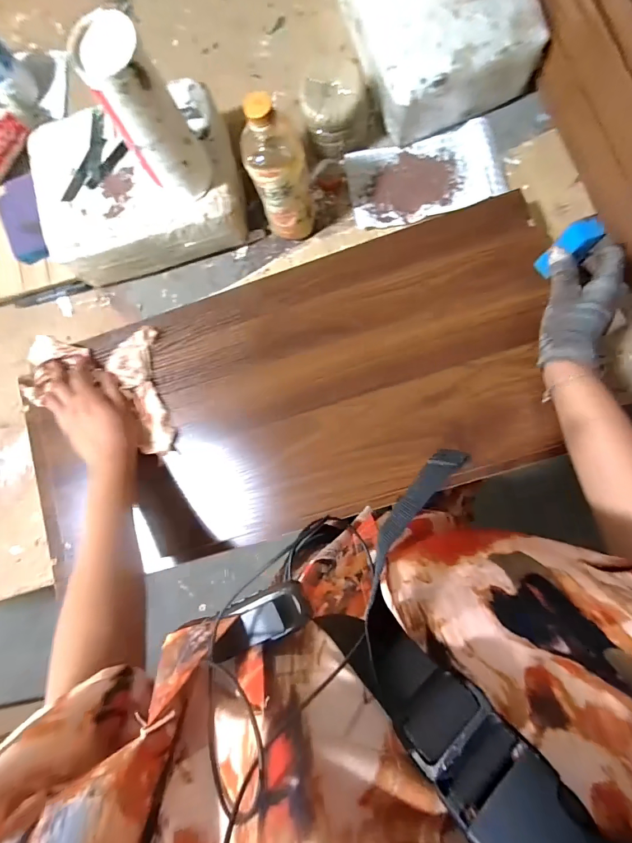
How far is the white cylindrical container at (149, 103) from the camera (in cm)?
43.9
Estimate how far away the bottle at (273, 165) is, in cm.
50.2
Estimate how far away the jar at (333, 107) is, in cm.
56.7
